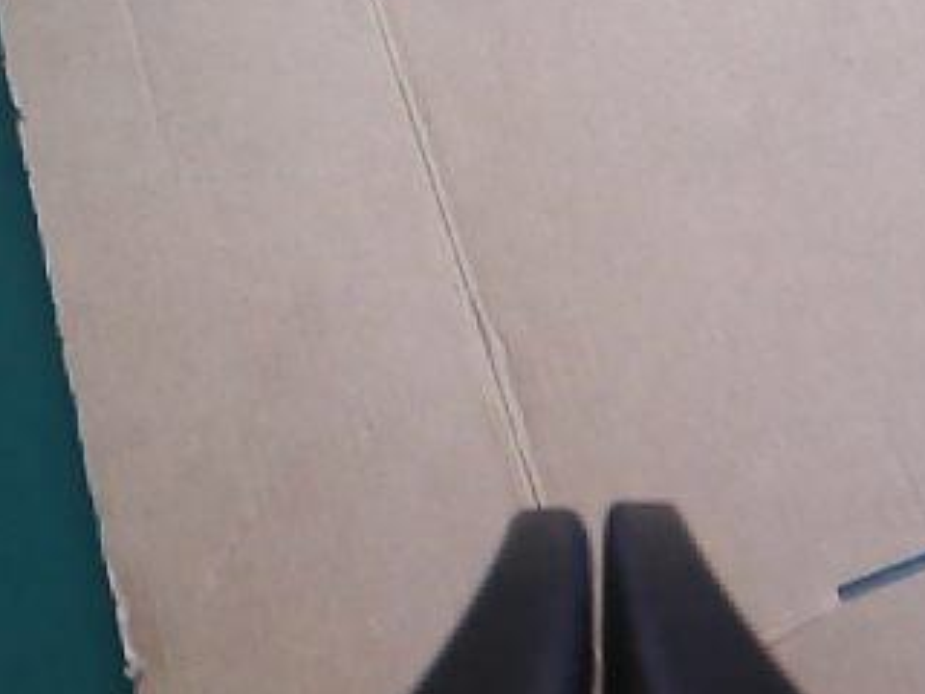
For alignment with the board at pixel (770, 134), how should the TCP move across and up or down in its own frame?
0.046 metres to the right and 0.030 metres down
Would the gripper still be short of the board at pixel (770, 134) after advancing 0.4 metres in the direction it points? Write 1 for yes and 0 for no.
0
